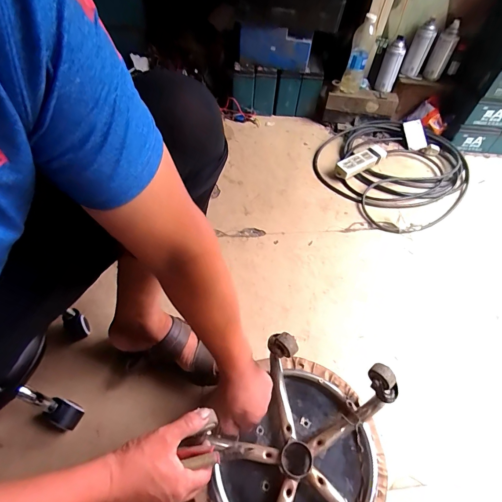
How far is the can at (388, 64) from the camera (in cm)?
111.0
